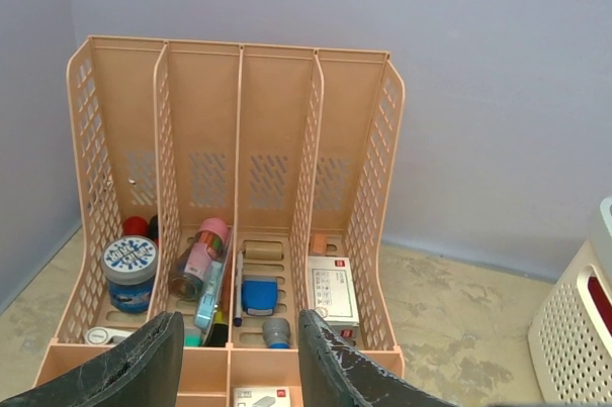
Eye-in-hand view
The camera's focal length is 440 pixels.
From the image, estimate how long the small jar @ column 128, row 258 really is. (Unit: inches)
Best guess, 3.6 in.
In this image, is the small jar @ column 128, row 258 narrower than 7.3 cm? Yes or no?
Yes
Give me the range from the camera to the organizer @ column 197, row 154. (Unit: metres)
0.548 m from the camera.
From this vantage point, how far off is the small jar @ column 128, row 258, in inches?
Roughly 19.5 in from the viewpoint.
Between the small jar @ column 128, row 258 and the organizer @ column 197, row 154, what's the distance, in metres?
Approximately 0.157 m.
